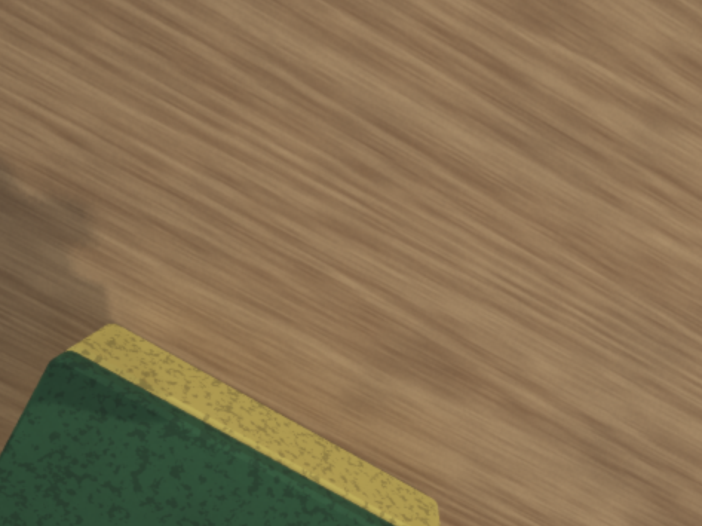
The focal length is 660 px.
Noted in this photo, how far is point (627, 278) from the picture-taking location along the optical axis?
0.536 ft

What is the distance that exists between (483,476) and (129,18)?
0.474ft

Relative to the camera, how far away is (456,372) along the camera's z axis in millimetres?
170

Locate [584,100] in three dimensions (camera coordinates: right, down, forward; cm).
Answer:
(5.6, -3.9, 15.7)

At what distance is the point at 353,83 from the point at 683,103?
80 mm

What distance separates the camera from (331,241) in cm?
16.6

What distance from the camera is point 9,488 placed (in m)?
0.150

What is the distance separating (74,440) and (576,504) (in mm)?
127

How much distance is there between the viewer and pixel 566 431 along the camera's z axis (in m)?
0.171

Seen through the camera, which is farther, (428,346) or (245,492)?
(428,346)

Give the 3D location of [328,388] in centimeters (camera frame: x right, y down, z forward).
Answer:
(-0.6, 3.3, 17.3)

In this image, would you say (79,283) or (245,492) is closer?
(245,492)

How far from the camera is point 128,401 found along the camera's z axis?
14.5 centimetres

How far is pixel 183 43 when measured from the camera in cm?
16.0

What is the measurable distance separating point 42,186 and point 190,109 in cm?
4.2

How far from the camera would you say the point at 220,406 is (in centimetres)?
16.1
